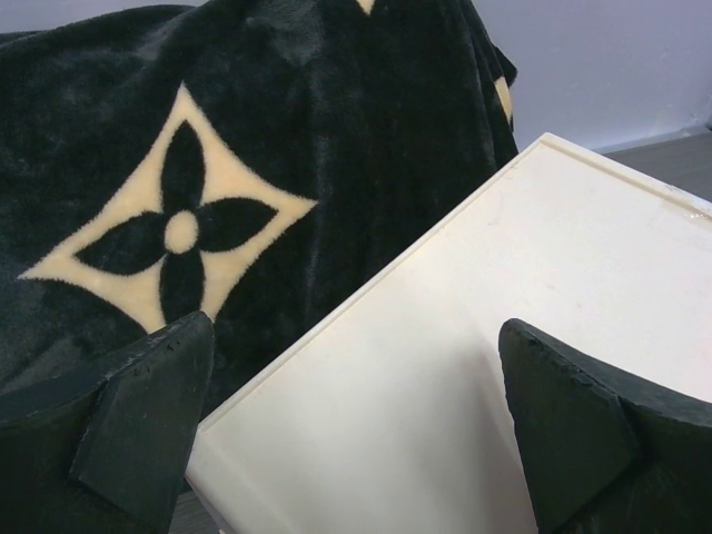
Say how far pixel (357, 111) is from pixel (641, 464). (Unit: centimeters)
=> 26.1 centimeters
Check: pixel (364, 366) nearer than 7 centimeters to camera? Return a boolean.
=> false
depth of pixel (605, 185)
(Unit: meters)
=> 0.220 meters
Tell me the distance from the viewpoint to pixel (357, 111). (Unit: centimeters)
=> 29.7 centimeters
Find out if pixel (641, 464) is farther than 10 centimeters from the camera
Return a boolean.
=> false
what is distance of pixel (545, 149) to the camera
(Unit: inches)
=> 9.4 inches
